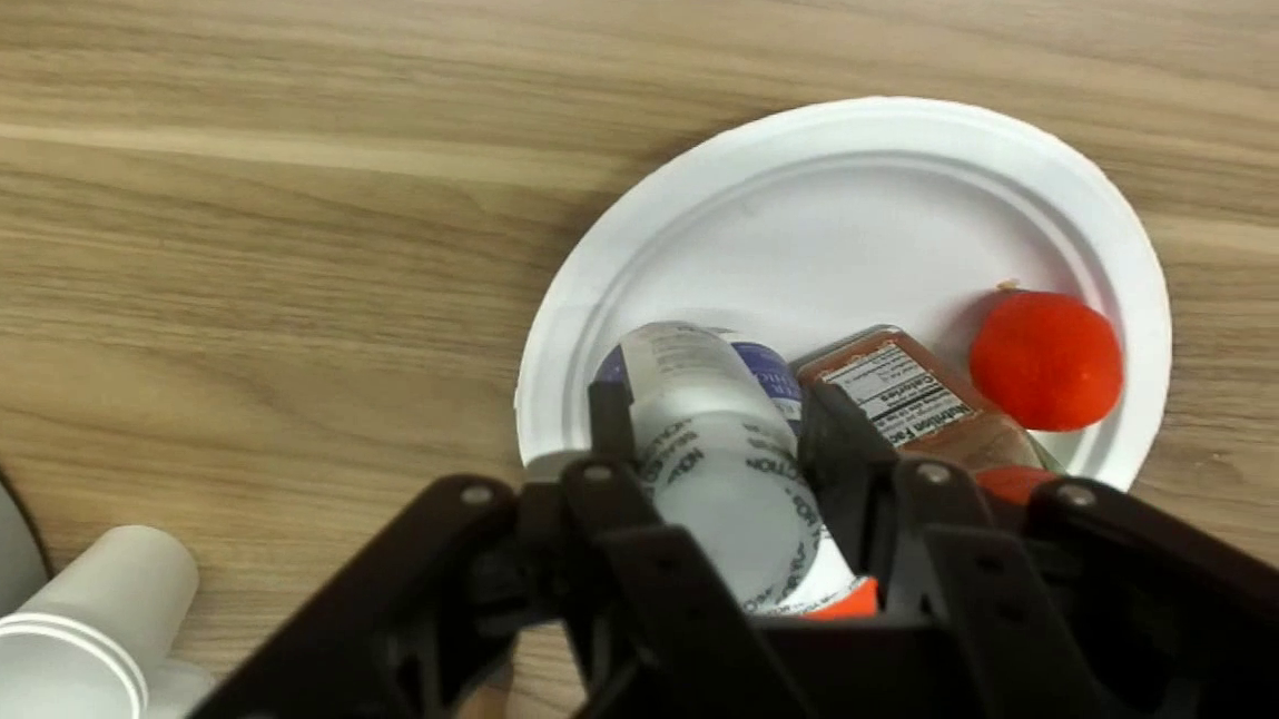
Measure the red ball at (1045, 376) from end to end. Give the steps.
Actual size ≈ 4.4 cm
Opposite edges: (1041, 431), (1052, 292)
Size in the image = √((1052 − 1041)² + (431 − 292)²) = 139 px
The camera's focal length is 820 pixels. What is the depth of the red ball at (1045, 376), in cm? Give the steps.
Distance = focal length × actual size ÷ size in the image = 820 × 4.4 ÷ 139 = 26.0 cm
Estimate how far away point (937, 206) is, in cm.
26.6
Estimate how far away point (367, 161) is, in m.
0.27
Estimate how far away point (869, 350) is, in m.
0.28
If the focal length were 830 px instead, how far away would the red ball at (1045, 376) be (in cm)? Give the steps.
Distance = focal length × actual size ÷ size in the image = 830 × 4.4 ÷ 139 = 26.3 cm
